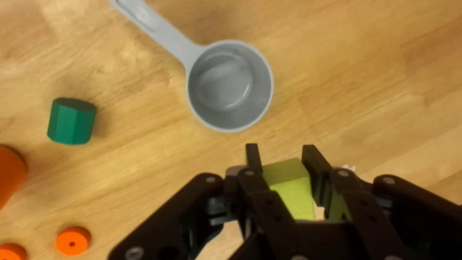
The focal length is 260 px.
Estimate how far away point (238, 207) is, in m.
0.121
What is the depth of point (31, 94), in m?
0.278
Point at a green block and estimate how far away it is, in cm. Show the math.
Pixel: (73, 115)
Edge pixels: (67, 144), (75, 99)
Span in pixels = sqrt((75 - 67)**2 + (144 - 99)**2) = 46 px
Physical span ~ 4.8 cm
Distance from the camera = focal length * physical span / span in pixels = 260 * 4.8 / 46 = 27.1 cm
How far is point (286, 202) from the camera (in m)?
0.143
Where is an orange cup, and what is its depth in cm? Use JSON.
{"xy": [12, 163], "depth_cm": 27.4}
